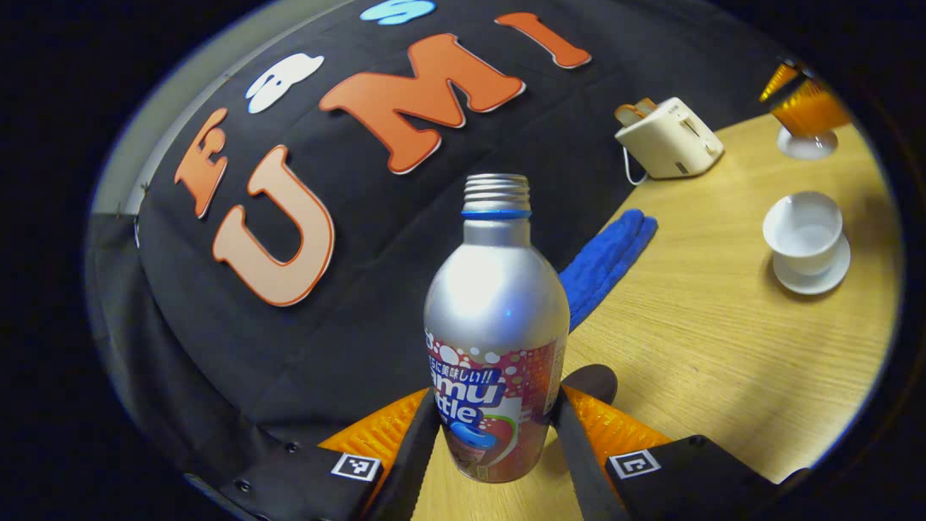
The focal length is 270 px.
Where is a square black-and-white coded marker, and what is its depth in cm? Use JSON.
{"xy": [357, 466], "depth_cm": 5.8}
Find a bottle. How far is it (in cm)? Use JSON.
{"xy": [497, 300], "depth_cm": 8.8}
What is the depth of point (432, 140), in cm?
43.3
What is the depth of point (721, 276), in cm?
18.7
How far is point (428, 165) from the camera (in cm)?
44.4
